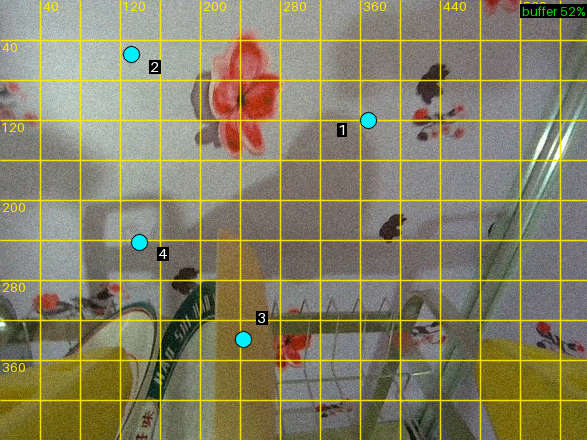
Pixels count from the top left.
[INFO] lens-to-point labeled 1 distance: 39.1 centimetres
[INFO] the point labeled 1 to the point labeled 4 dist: 29.2 centimetres
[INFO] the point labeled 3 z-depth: 15.6 centimetres
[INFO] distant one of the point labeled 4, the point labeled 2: The point labeled 4
